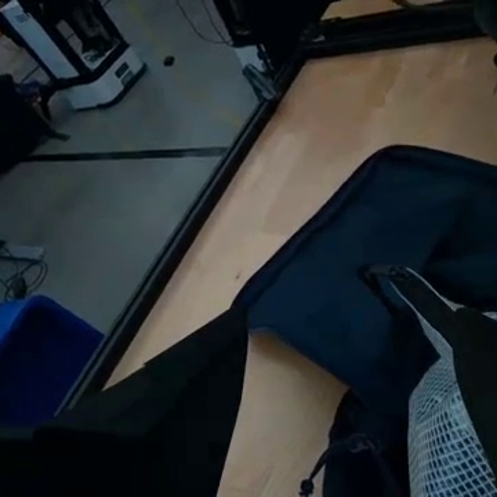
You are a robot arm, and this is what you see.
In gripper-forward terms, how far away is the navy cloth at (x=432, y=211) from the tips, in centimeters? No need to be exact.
28
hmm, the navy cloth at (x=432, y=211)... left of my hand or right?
right
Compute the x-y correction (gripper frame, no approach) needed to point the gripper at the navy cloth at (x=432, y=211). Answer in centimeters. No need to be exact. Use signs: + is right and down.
(11, 5)
